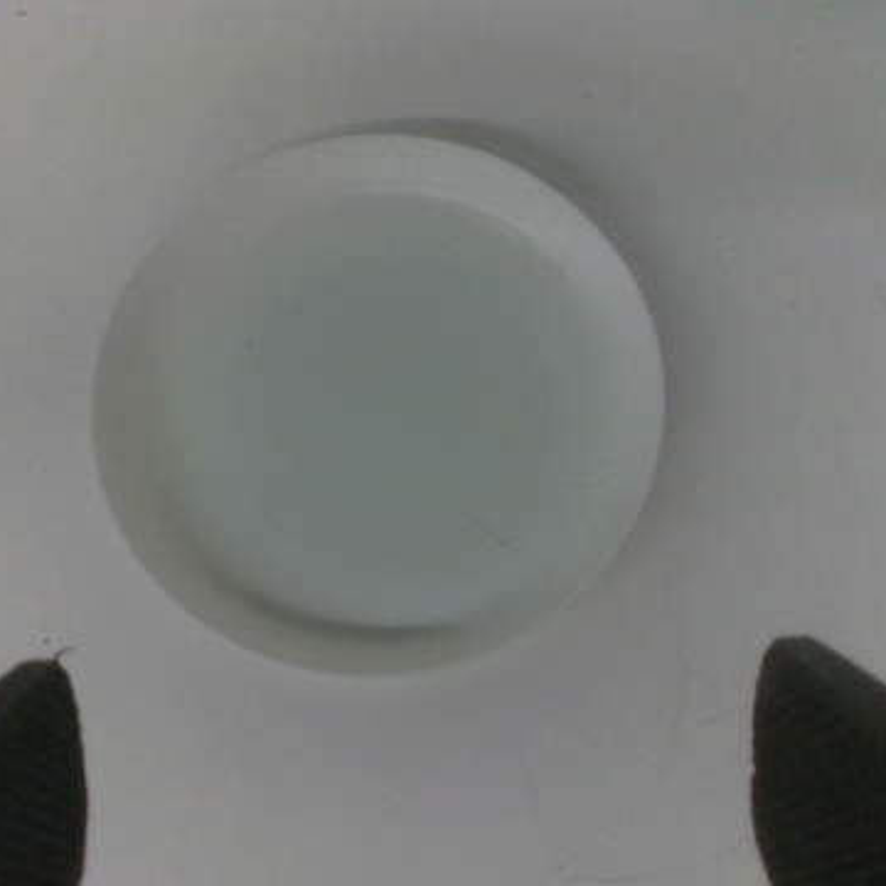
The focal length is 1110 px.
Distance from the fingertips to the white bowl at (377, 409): 25.3 cm.
